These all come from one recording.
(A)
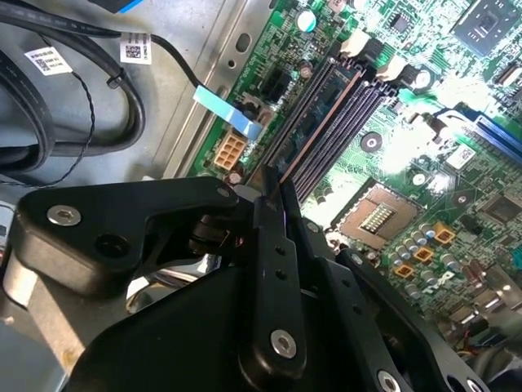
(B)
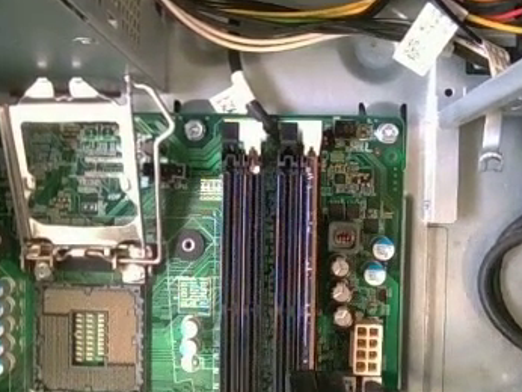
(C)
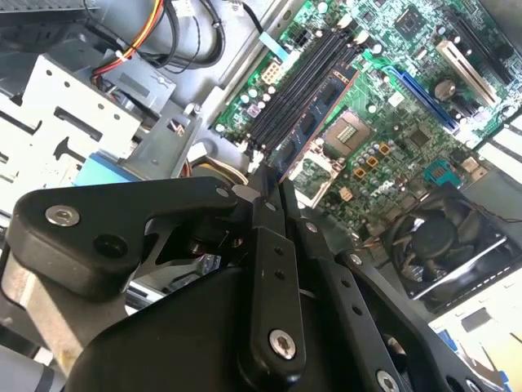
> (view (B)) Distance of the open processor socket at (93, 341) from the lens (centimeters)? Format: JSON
{"result_cm": 22.8}
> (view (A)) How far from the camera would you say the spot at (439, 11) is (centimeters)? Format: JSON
{"result_cm": 14.5}
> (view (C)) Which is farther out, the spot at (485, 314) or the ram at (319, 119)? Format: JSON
{"result": "spot at (485, 314)"}
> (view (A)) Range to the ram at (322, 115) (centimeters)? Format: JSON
{"result_cm": 16.4}
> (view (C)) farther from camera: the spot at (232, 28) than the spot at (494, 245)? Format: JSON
{"result": true}
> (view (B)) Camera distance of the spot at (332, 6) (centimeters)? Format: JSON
{"result_cm": 23.5}
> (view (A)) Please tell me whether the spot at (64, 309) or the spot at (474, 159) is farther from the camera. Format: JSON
{"result": "spot at (474, 159)"}
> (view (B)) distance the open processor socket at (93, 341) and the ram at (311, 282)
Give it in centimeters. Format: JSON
{"result_cm": 8.7}
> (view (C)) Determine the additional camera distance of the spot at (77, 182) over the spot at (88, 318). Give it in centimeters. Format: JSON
{"result_cm": 14.2}
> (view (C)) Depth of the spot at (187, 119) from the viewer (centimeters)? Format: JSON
{"result_cm": 32.5}
